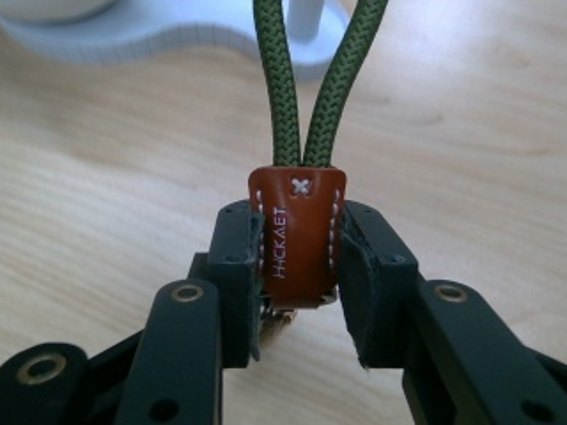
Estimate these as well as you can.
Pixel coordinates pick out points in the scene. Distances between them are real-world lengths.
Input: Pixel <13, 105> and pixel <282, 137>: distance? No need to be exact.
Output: Approximately 21 cm.
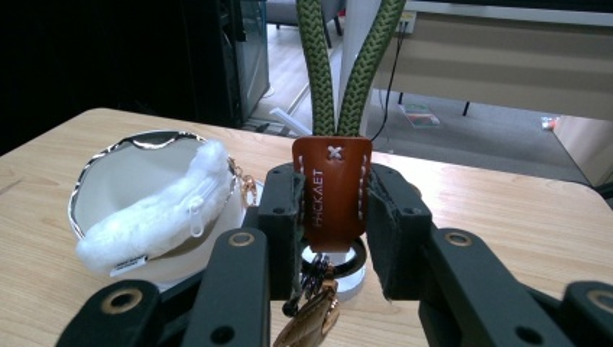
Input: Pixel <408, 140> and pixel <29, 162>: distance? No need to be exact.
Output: Approximately 160 cm.
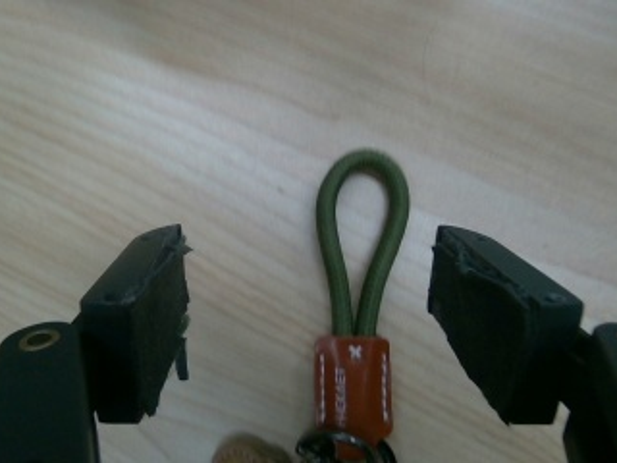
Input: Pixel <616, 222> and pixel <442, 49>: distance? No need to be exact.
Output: Approximately 9 cm.
